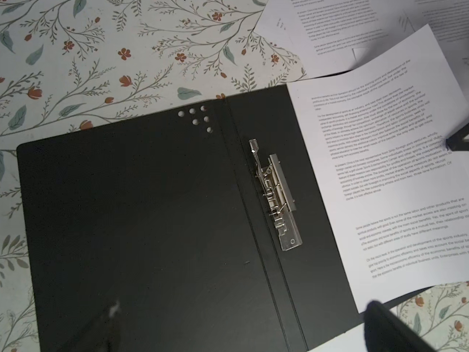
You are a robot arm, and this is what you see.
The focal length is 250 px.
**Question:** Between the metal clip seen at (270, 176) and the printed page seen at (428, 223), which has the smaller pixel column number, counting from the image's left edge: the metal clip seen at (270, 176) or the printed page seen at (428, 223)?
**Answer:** the metal clip

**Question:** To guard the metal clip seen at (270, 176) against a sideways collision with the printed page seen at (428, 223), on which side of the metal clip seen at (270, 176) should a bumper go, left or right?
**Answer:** right

